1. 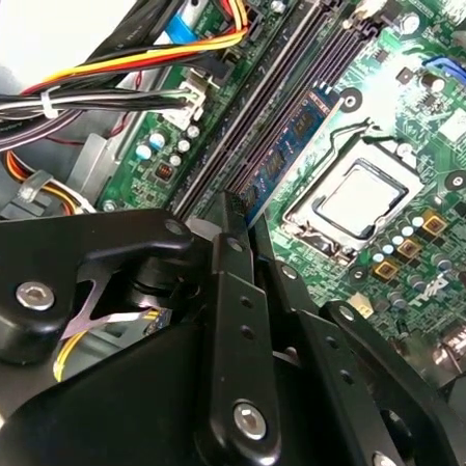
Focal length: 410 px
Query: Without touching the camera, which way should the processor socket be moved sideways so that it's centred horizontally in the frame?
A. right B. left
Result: B.
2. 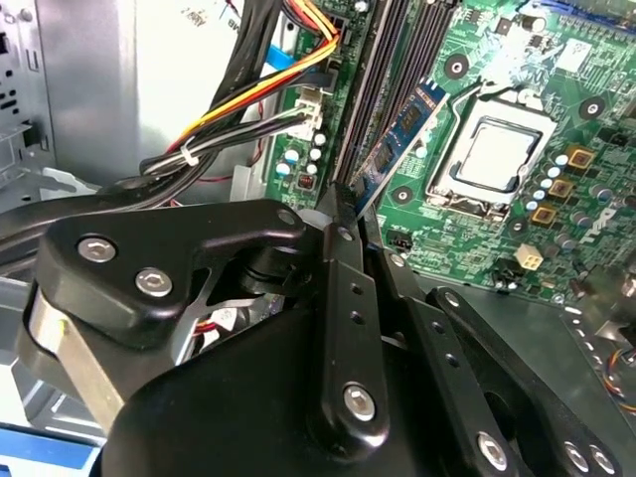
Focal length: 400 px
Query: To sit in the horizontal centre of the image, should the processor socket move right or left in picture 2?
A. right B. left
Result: B.
